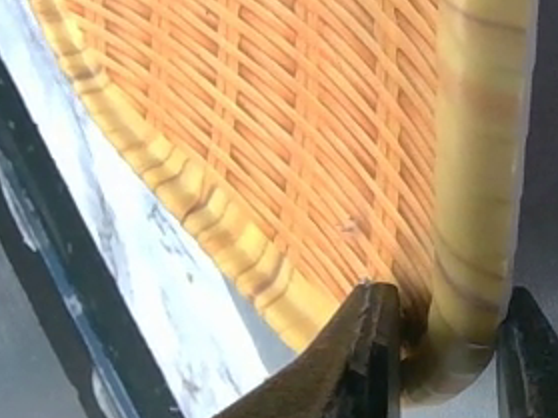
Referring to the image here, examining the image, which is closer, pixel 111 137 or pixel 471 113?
pixel 471 113

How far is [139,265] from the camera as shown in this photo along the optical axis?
0.346 meters

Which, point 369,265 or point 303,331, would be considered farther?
point 303,331

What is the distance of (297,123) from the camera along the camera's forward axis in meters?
0.178

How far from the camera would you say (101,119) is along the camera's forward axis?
0.250 m

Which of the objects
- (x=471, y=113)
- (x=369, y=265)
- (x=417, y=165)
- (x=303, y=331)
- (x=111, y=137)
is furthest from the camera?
(x=111, y=137)

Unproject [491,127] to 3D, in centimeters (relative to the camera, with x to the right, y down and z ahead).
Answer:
(2.5, -1.0, 10.1)

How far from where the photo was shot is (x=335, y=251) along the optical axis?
17.7 centimetres

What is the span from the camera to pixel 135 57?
0.772 ft

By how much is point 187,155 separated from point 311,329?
62 mm

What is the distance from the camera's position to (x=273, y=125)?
0.187 meters

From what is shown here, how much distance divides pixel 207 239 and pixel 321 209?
0.146ft

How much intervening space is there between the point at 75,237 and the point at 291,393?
31.9 centimetres

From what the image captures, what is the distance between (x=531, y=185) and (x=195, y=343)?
195mm

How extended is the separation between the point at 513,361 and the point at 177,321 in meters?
0.237

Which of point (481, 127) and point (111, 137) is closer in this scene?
point (481, 127)

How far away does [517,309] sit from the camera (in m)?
0.123

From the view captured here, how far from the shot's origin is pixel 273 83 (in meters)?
0.182

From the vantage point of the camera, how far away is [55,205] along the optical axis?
408 millimetres

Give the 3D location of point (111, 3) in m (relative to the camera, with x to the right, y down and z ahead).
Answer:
(-0.041, -0.053, 0.235)

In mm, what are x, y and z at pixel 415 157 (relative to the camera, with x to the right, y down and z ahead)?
(23, -9, 144)

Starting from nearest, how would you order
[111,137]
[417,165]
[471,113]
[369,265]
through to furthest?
[471,113], [417,165], [369,265], [111,137]
